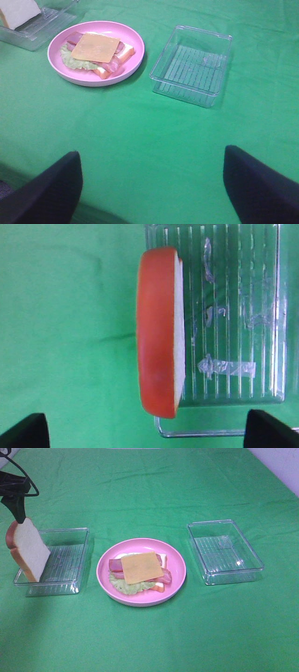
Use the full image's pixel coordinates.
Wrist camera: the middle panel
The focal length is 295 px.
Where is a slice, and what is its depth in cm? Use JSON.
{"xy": [161, 332], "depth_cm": 14.6}
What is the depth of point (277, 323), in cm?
27.9
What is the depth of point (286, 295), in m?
0.27
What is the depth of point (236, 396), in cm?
29.5
